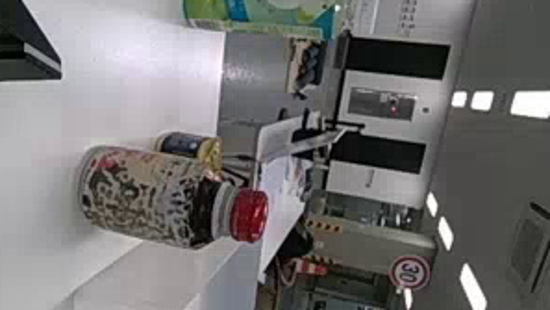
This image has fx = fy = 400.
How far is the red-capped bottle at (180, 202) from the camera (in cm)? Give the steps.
Physical size ≈ 13.2 cm
Edges: (80, 182), (265, 219)
Size in the image = √((265 − 80)² + (219 − 182)²) = 189 px
Distance from the camera = focal length × physical size ÷ size in the image = 400 × 13.2 ÷ 189 = 27.9 cm
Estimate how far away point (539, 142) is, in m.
4.238
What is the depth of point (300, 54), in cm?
467.5
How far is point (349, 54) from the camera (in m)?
8.760
